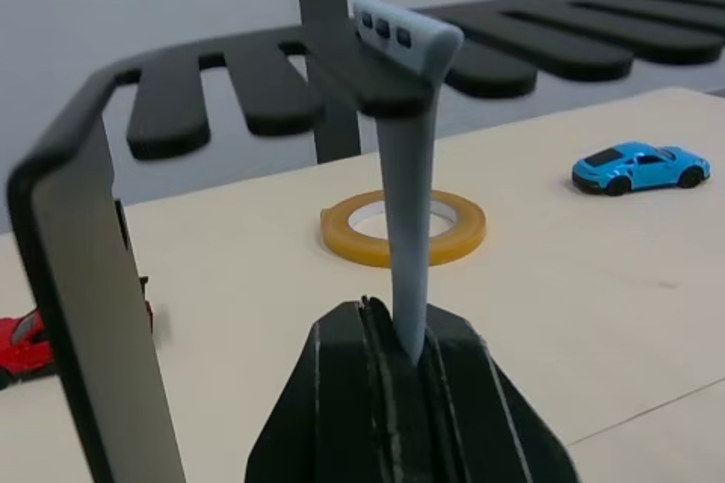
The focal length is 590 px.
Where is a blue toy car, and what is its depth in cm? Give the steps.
Position in the image: (627, 166)
Edges: (573, 174), (706, 160)
Size in the image = √((706 - 573)² + (174 - 160)²) = 134 px
Real size ≈ 10.3 cm
Distance from the camera = focal length × real size / size in the image = 590 × 10.3 / 134 = 45.4 cm
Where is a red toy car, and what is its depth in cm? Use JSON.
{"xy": [14, 350], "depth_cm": 31.7}
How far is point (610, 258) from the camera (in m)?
0.367
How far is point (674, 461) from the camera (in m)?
0.225
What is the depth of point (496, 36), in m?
0.070
